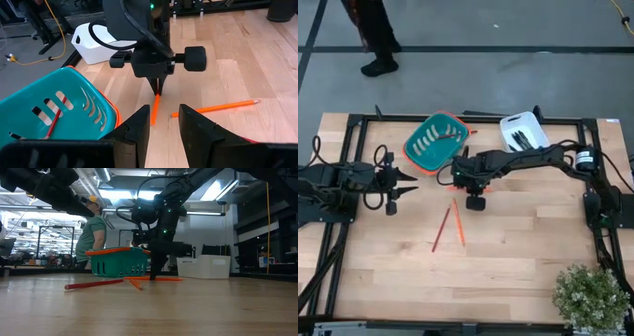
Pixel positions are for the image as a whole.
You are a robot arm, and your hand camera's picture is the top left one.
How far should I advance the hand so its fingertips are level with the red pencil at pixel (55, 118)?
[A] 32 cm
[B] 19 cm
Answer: [B]
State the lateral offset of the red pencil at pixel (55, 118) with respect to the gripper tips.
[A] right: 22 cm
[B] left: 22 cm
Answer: [B]
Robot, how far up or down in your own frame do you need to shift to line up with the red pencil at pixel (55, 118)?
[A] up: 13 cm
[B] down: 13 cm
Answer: [B]
